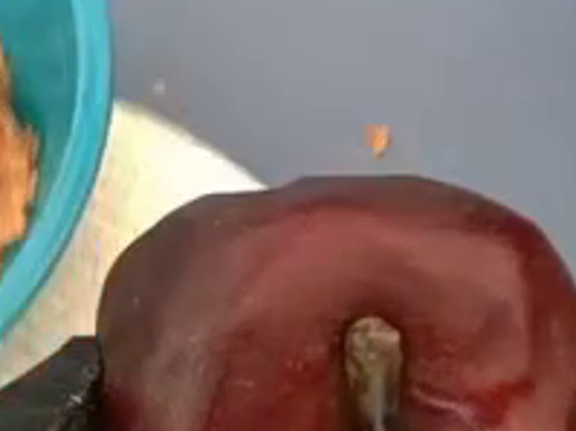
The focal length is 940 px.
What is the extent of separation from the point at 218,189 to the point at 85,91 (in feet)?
0.219

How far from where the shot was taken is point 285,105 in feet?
0.807

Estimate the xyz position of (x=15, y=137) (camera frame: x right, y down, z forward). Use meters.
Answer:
(-0.063, -0.018, 0.212)

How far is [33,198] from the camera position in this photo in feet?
0.692

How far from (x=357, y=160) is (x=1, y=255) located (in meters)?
0.091

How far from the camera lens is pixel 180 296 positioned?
8.9cm

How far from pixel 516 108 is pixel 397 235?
0.544 ft

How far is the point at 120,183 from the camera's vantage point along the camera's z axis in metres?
0.233

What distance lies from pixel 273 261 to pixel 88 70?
0.098 m

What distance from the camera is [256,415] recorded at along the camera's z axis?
0.083 metres

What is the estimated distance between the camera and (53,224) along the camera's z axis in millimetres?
163

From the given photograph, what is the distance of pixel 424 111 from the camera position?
0.245m

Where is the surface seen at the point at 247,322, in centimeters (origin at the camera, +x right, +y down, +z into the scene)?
(-0.4, 1.0, 8.5)

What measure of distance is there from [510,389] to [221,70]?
0.176 m

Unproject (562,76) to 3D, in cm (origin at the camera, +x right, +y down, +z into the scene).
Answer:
(7.2, -3.6, 24.8)

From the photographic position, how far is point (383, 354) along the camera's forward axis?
0.083 meters

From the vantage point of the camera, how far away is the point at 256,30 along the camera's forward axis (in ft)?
0.833

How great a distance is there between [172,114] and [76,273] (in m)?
0.050
